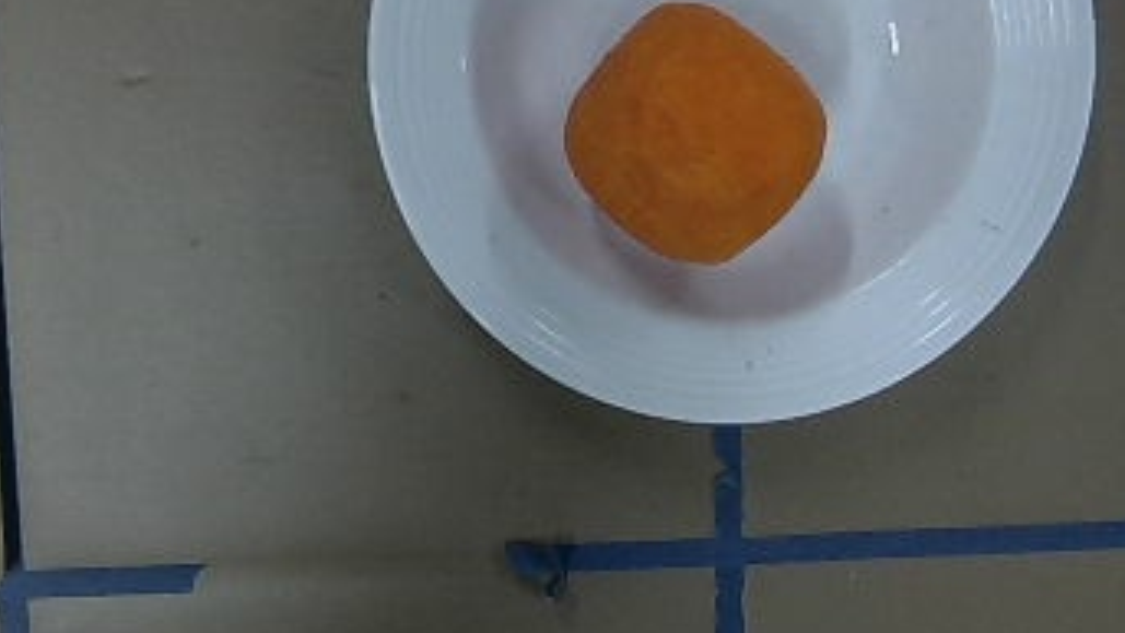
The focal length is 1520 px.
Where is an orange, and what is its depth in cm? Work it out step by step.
Location: (696, 129)
Edge pixels: (605, 55), (783, 215)
Apparent size = √((783 − 605)² + (215 − 55)²) = 239 px
True size ≈ 7.0 cm
Distance from the camera = focal length × true size ÷ apparent size = 1520 × 7.0 ÷ 239 = 44.5 cm
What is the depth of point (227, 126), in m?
0.49
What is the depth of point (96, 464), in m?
0.50
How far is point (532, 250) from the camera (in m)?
0.48
